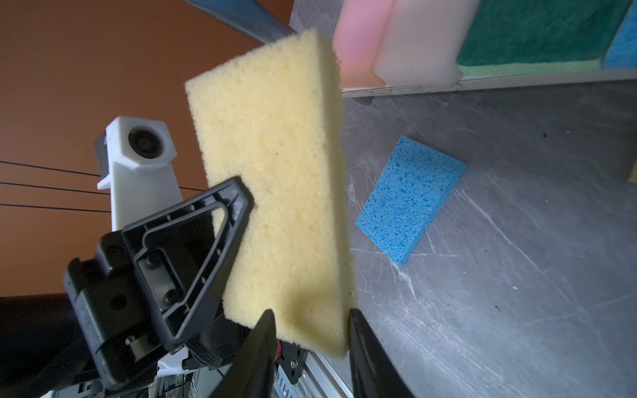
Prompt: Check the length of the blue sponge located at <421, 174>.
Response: Roughly 11.7 cm at its longest.

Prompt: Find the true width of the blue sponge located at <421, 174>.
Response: Around 7.5 cm, I'd say.

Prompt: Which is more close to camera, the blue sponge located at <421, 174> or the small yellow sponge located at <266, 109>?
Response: That would be the small yellow sponge.

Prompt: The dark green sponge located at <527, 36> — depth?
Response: I'd estimate 13.4 cm.

